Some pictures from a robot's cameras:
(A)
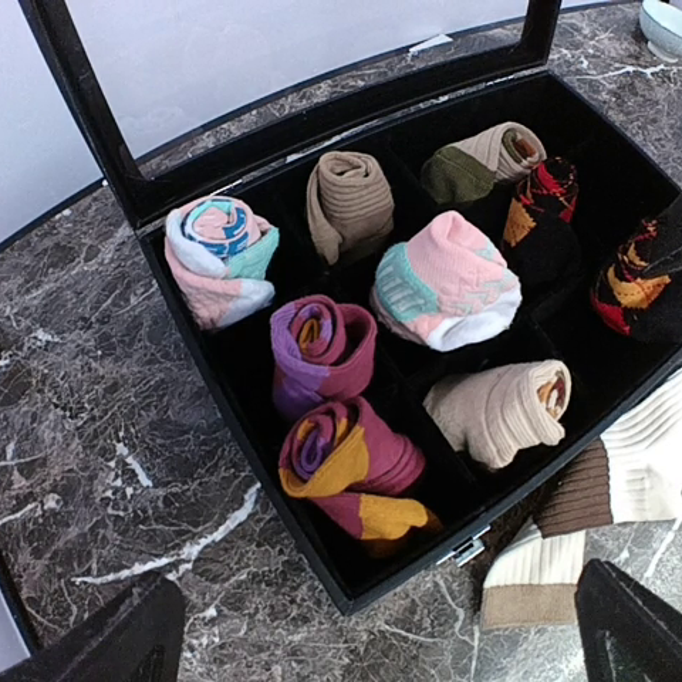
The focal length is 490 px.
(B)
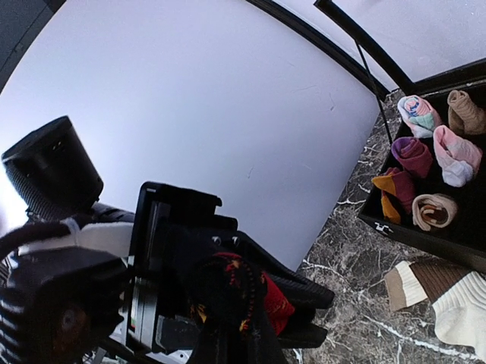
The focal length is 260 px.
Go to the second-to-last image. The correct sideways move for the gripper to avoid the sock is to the left.
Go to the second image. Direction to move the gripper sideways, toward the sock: right.
